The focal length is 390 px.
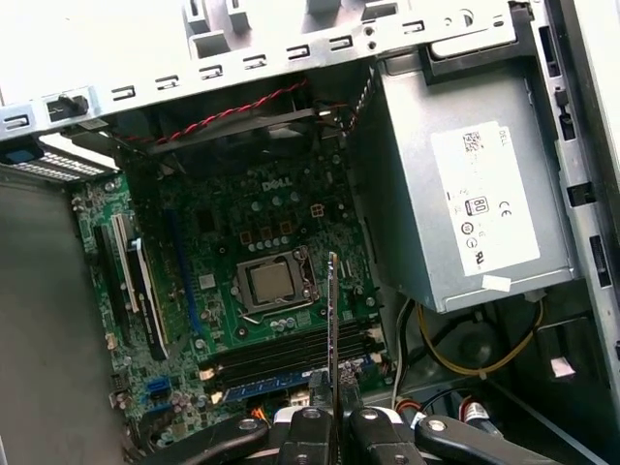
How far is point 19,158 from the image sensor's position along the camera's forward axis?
0.715ft

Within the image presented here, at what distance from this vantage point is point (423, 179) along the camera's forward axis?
20.5cm

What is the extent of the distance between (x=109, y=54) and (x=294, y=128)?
232 mm

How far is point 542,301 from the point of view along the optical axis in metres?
0.267

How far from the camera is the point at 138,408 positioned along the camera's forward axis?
1.106 feet

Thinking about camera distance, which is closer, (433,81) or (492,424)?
(433,81)

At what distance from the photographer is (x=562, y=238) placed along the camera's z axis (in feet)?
0.675

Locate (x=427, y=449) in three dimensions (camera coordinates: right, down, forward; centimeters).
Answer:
(3.1, 5.5, 9.8)

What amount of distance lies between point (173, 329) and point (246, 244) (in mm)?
96

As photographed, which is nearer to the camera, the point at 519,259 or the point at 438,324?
the point at 519,259

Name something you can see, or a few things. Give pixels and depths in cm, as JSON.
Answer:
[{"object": "green motherboard", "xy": [243, 243], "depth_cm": 34.0}]

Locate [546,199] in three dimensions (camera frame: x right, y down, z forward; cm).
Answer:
(12.9, -2.1, 20.6)

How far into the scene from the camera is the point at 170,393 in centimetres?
33.9

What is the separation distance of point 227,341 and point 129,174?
0.536ft

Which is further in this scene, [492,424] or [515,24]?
[492,424]

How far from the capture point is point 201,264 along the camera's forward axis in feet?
1.128

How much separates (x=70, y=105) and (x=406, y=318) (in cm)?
28.8

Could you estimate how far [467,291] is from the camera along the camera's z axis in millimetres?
205
